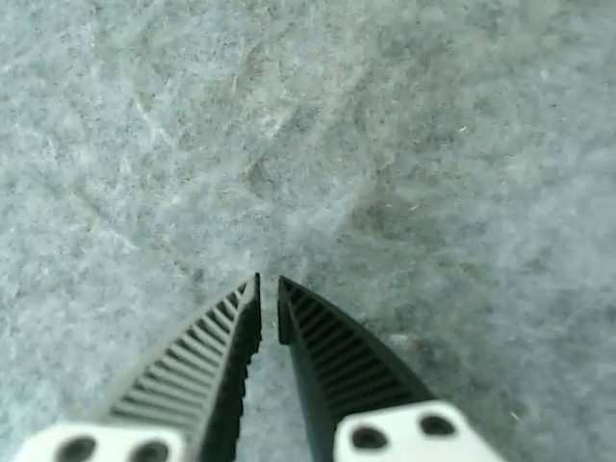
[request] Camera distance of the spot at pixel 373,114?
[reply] It's roughly 153 mm from the lens.
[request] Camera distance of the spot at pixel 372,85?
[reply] It's roughly 155 mm from the lens.
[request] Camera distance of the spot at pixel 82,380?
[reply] It's roughly 147 mm from the lens.
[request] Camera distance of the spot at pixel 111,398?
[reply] It's roughly 85 mm from the lens.
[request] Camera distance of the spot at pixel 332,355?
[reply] It's roughly 98 mm from the lens.
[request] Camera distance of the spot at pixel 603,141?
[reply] It's roughly 140 mm from the lens.
